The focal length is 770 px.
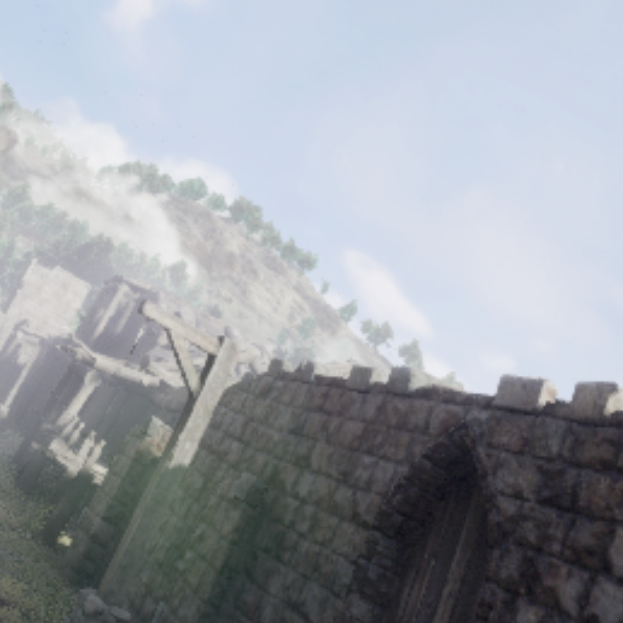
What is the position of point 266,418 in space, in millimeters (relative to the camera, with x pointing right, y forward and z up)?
(-886, 13708, -1689)

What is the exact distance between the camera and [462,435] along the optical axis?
968 cm

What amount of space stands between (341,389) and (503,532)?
3838 millimetres

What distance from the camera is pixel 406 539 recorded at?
10.1 m

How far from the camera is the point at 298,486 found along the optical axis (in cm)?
1195

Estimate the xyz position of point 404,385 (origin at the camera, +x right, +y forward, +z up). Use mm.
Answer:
(1050, 10753, -826)

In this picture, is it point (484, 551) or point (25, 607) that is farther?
point (25, 607)

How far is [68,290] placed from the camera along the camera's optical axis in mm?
72796

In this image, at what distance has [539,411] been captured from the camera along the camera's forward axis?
8.88 m

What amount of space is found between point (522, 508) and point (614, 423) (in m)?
1.22

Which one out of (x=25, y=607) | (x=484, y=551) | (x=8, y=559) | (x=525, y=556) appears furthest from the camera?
(x=8, y=559)

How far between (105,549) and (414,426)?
9.08 metres

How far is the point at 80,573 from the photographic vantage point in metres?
16.5

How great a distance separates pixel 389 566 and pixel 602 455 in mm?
3104

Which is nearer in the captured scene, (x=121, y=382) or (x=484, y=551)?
(x=484, y=551)

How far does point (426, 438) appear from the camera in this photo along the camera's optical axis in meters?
10.1

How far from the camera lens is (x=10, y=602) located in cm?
1237

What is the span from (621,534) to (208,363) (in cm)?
523

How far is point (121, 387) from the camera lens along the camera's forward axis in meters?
30.7

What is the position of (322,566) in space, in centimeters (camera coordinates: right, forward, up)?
(-2, 1077, -305)

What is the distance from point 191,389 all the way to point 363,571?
2.91 m

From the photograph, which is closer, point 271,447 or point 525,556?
point 525,556

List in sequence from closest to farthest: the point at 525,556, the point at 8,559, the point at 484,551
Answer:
the point at 525,556 < the point at 484,551 < the point at 8,559
